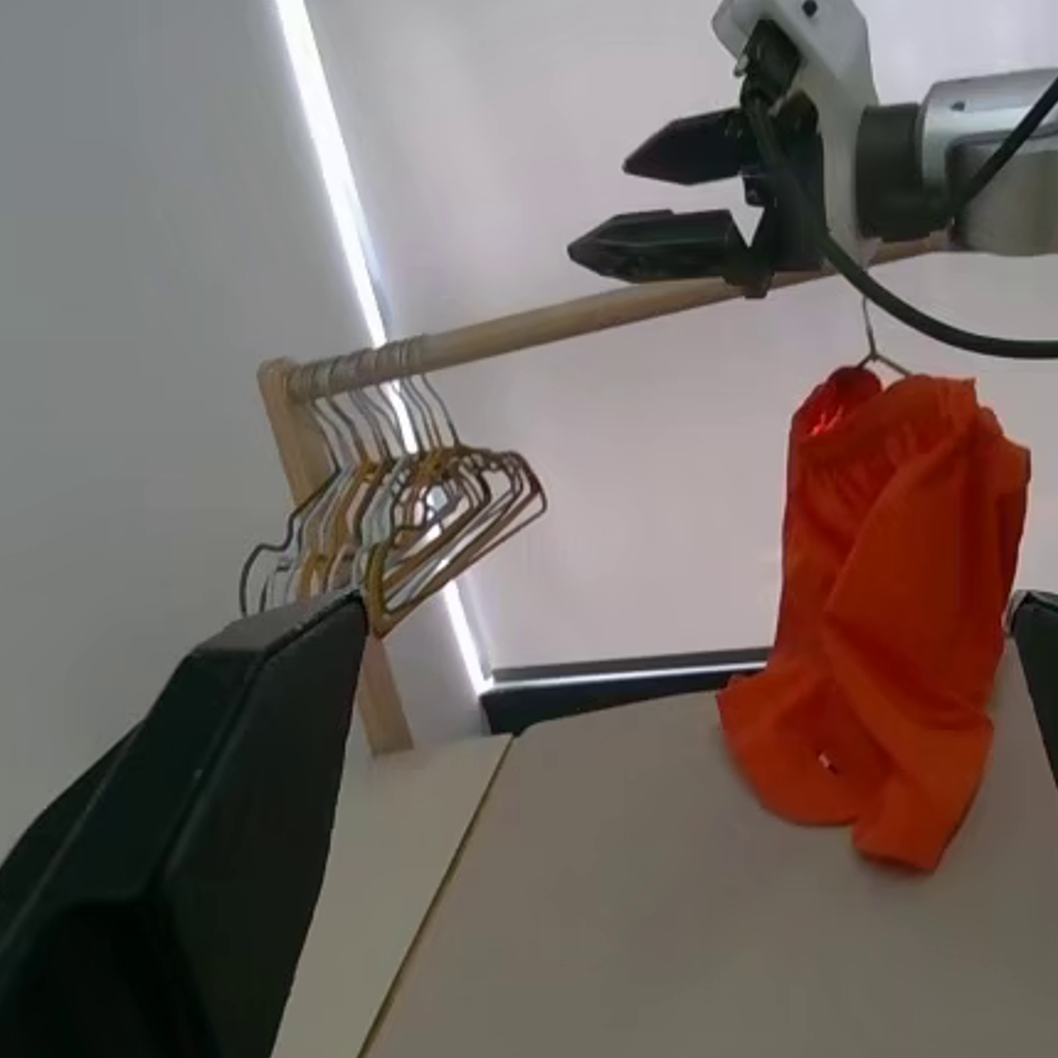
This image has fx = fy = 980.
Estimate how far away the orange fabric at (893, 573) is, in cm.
63.8
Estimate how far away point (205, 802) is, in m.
0.065
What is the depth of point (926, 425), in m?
0.646
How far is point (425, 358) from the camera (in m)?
0.793
